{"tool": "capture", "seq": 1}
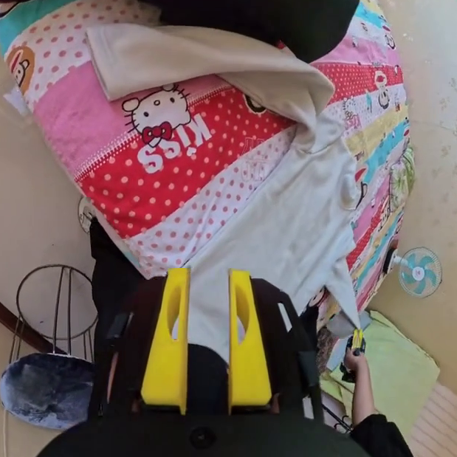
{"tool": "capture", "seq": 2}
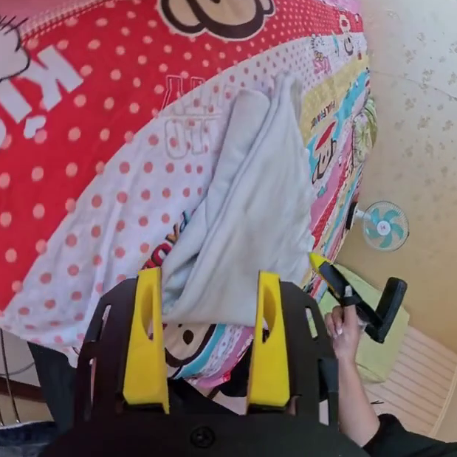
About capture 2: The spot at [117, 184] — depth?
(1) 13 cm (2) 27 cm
1
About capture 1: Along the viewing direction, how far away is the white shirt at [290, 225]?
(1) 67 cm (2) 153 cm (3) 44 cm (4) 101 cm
3
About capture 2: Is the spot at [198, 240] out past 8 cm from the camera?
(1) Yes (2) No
1
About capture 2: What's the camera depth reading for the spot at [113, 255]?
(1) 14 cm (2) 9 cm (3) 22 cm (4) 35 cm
1
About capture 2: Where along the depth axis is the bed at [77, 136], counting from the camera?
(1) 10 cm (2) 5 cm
1
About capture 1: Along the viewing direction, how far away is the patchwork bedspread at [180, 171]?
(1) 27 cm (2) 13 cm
1
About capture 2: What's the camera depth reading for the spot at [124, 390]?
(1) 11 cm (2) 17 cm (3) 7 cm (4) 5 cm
4
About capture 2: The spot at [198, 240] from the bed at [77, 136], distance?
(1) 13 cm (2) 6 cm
1
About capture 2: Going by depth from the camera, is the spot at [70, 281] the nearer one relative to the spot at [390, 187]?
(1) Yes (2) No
1
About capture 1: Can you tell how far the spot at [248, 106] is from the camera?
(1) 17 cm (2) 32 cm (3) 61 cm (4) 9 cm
2
